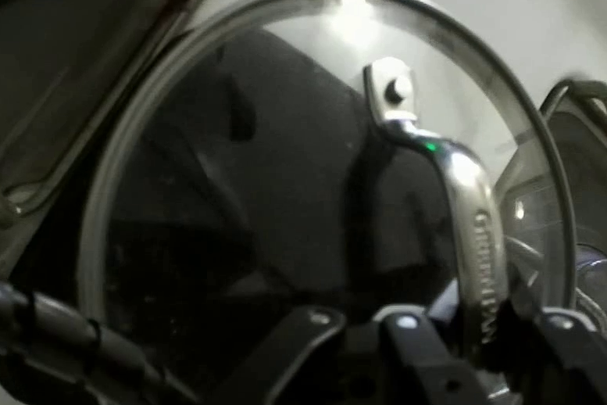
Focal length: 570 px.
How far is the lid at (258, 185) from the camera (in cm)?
18.2
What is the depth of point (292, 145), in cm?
16.6
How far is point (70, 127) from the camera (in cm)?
21.9
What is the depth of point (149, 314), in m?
0.153
